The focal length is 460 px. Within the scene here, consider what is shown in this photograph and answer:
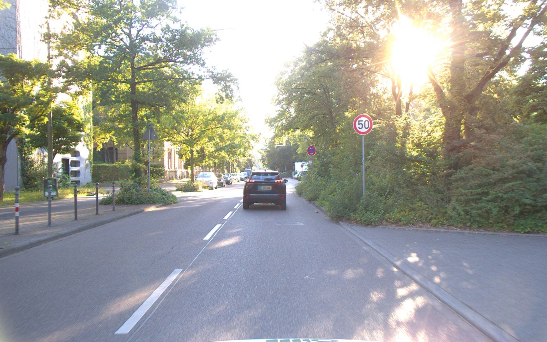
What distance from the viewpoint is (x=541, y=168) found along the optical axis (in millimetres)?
10902

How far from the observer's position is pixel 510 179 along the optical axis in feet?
36.4

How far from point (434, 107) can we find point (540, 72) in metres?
14.6

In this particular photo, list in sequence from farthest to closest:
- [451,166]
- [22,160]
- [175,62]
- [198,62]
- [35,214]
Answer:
[22,160]
[175,62]
[198,62]
[35,214]
[451,166]

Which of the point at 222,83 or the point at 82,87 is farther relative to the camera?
the point at 222,83

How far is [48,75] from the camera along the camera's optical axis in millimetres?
18821

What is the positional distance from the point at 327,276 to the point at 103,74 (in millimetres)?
16235

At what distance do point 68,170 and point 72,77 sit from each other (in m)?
17.5

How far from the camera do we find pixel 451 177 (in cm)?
1155

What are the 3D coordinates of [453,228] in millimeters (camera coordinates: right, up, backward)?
(4252, -1398, -11141)

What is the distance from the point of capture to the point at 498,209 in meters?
10.6

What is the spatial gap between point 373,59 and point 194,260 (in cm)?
875

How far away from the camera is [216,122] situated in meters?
41.6

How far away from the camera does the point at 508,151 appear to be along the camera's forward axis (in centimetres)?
1154

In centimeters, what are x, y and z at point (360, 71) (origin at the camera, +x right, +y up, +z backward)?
(377, 419, -2100)

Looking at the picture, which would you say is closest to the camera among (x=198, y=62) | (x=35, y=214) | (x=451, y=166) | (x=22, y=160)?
(x=451, y=166)

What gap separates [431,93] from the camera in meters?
14.8

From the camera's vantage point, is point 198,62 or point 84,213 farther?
point 198,62

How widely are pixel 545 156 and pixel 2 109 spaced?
71.0 ft

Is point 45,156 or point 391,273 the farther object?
point 45,156

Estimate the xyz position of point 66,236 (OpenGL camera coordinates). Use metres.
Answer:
(-5.05, -1.55, -10.99)

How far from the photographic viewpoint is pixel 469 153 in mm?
12591

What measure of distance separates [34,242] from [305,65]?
11.8 metres
